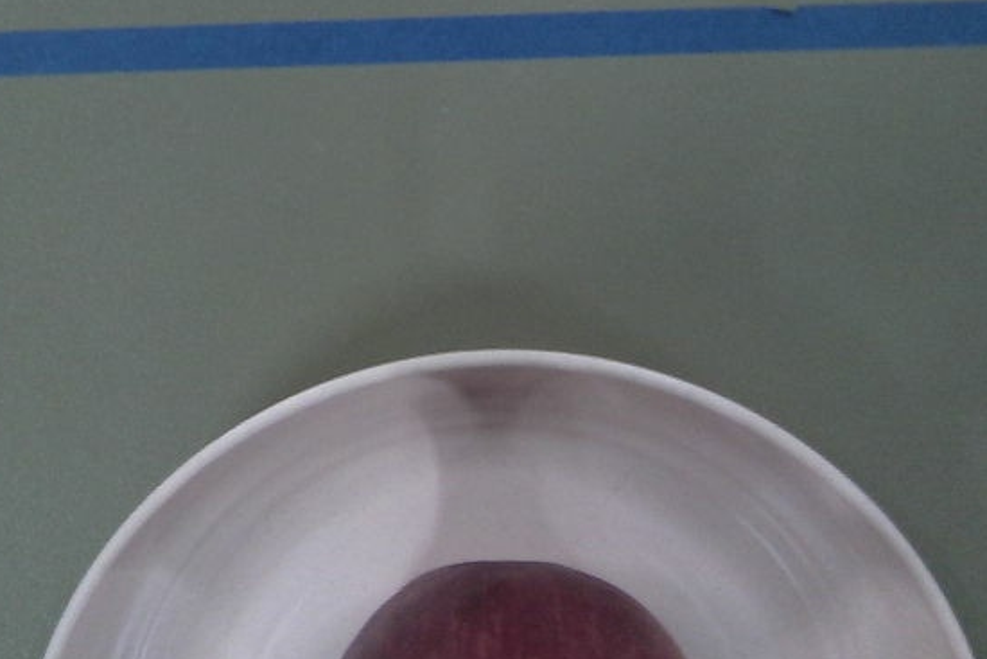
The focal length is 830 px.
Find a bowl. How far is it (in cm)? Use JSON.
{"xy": [611, 471], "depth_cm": 18.4}
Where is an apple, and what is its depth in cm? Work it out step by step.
Position in the image: (476, 629)
Opposite edges: (363, 629), (663, 629)
Apparent span = 663 - 363 = 300 px
Physical span ~ 6.0 cm
Distance = focal length * physical span / apparent span = 830 * 6.0 / 300 = 16.6 cm
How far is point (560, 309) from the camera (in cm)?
19.1
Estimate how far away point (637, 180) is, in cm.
18.9
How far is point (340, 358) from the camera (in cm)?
19.3
